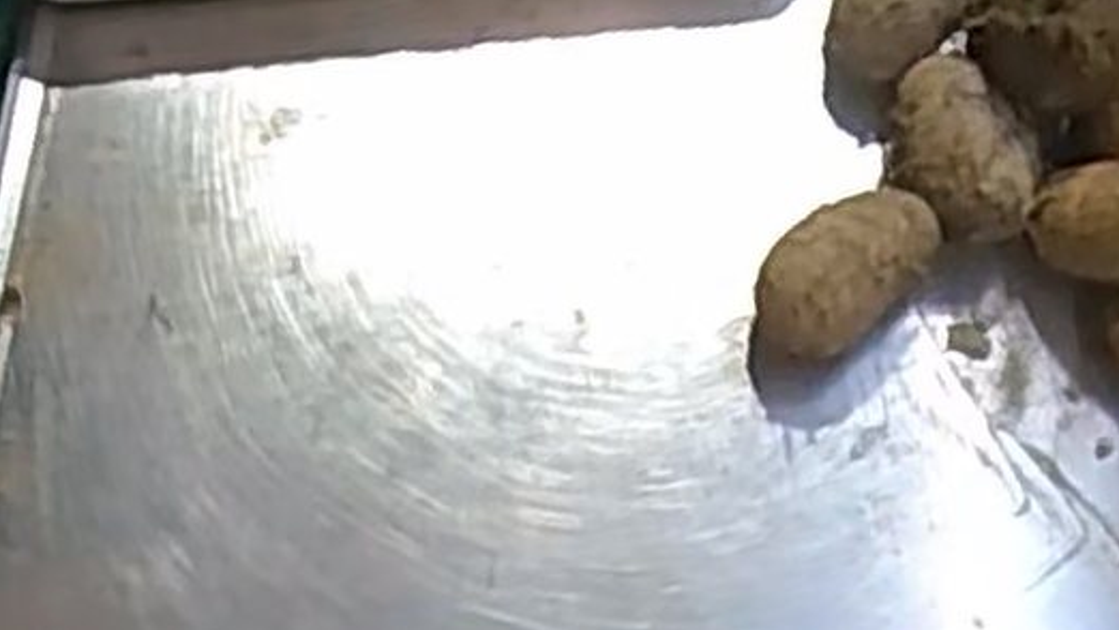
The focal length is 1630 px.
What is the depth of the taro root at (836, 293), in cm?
53.9
